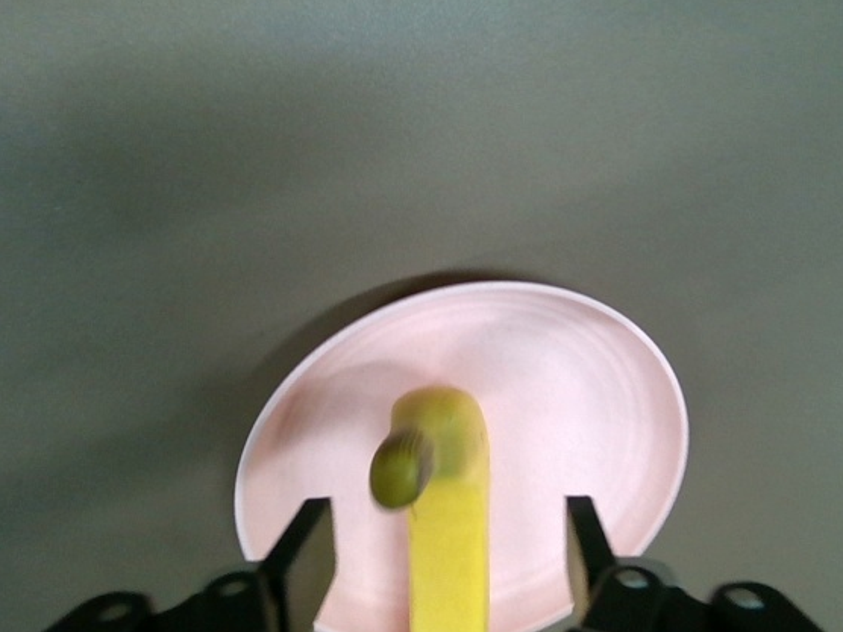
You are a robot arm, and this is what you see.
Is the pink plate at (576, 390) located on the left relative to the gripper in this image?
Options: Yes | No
No
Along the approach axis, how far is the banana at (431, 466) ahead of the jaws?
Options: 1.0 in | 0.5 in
0.5 in
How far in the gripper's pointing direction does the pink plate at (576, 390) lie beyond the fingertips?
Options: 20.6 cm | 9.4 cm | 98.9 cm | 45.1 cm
9.4 cm
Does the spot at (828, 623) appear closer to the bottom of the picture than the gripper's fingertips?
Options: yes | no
yes
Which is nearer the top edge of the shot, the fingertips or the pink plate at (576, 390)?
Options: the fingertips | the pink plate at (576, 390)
the pink plate at (576, 390)
